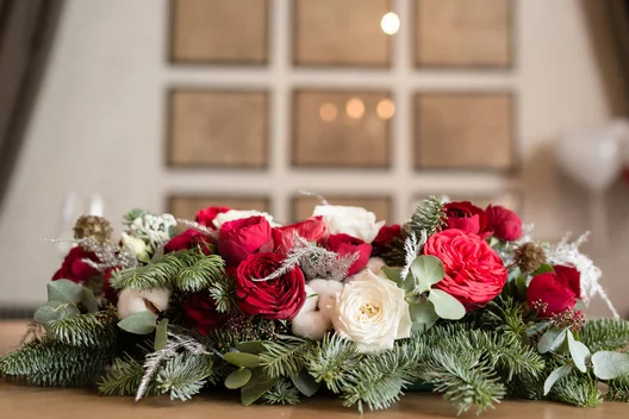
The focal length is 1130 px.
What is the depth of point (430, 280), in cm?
109.5
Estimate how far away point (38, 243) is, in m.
3.85
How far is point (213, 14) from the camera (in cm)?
391.7
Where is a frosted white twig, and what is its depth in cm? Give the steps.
Location: (169, 354)
Edges: (135, 399), (197, 339)
Size in pixels = √((197 − 135)² + (399 − 339)²) = 86 px
True size ≈ 8.3 cm
Depth = focal length × true size / size in pixels = 1130 × 8.3 / 86 = 109.1 cm
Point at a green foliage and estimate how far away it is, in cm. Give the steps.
Location: (173, 273)
Edges: (111, 281), (223, 266)
Size in pixels = √((223 − 111)² + (281 − 266)²) = 113 px
True size ≈ 11.0 cm
Depth = focal length × true size / size in pixels = 1130 × 11.0 / 113 = 110.0 cm
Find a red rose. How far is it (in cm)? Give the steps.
Location: (467, 267)
Edges: (438, 232), (493, 298)
Size in pixels = √((493 − 438)² + (298 − 232)²) = 86 px
True size ≈ 8.4 cm
Depth = focal length × true size / size in pixels = 1130 × 8.4 / 86 = 110.4 cm
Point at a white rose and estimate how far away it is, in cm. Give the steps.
Location: (372, 313)
Edges: (350, 281), (392, 346)
Size in pixels = √((392 − 350)² + (346 − 281)²) = 77 px
True size ≈ 7.3 cm
Depth = focal length × true size / size in pixels = 1130 × 7.3 / 77 = 107.1 cm
